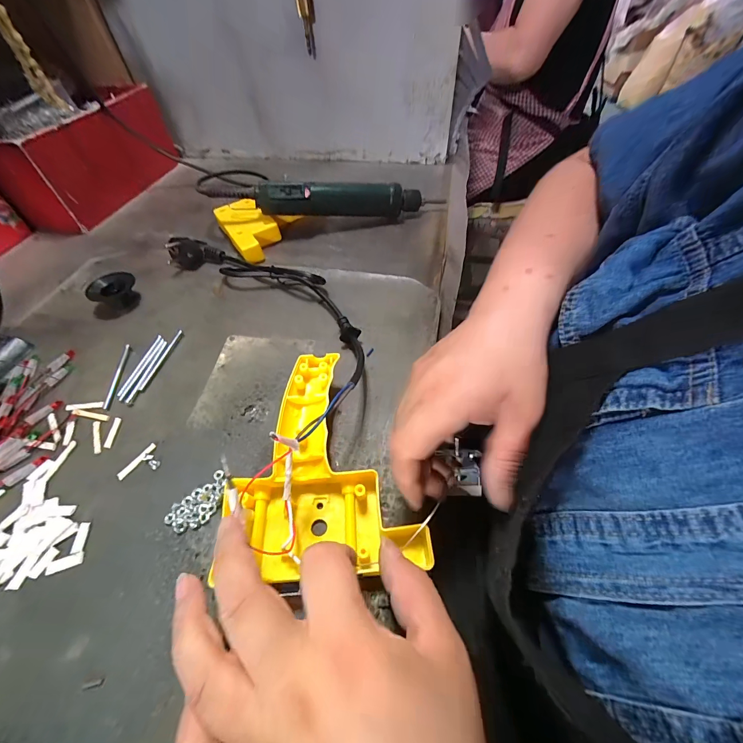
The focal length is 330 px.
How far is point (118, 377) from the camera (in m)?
0.302
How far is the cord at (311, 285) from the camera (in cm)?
35.1
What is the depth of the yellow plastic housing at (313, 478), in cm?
23.0
